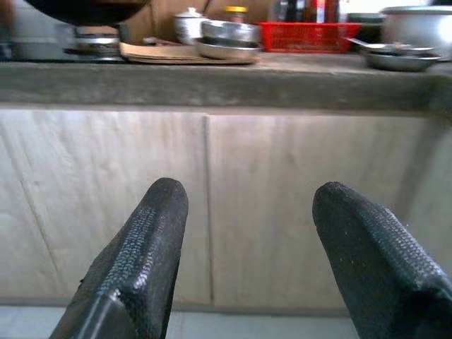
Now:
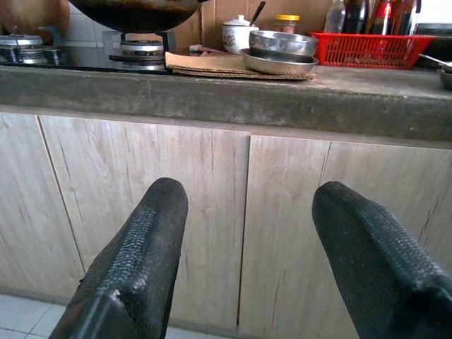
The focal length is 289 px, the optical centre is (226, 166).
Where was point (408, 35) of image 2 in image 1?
[339, 23]
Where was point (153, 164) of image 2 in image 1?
[118, 151]
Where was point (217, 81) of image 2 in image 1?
[172, 67]
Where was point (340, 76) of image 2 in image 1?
[284, 60]
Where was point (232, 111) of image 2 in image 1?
[189, 94]
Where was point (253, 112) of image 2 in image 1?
[208, 94]
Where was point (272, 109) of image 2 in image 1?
[225, 90]
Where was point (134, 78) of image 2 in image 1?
[92, 67]
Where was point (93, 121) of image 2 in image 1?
[54, 112]
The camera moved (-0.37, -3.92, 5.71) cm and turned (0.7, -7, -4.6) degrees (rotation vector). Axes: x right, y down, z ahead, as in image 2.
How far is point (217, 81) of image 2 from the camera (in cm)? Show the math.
Match in image 1: (172, 67)
Lens distortion: small
Without the rotation = (172, 67) rotated by (-0.7, 7, 4.6) degrees = (216, 70)
Disparity in y = 70 - 81 = -11 px
Pixels from centre = 70 - 166 = -96 px
Depth = (focal length * move down - pixels from centre * move ahead) / disparity = (289 * (-3.92) - (-96) * 5.71) / (-11) = (-1132.88 - (-548.16)) / (-11) = -584.72 / (-11) = 53.2 cm
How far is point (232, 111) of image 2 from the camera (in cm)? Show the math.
Match in image 1: (189, 94)
Lens distortion: small
Without the rotation = (189, 94) rotated by (-0.7, 7, 4.6) degrees = (230, 97)
Disparity in y = 97 - 111 = -14 px
Pixels from centre = 97 - 166 = -69 px
Depth = (focal length * move down - pixels from centre * move ahead) / disparity = (289 * (-3.92) - (-69) * 5.71) / (-14) = (-1132.88 - (-393.99)) / (-14) = -738.89 / (-14) = 52.8 cm
